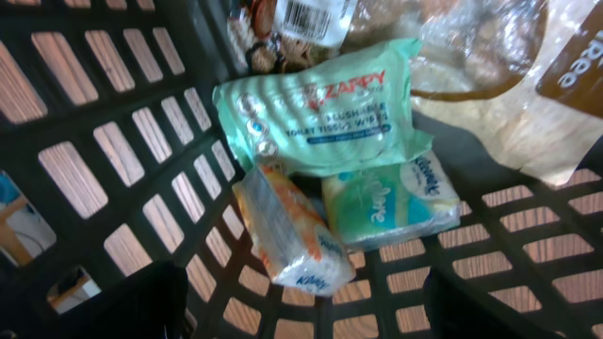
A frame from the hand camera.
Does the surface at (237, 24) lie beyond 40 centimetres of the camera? no
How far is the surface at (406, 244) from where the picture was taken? 18.6 centimetres
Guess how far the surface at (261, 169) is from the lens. 18.6 centimetres
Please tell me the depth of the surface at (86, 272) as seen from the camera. 9.9 centimetres
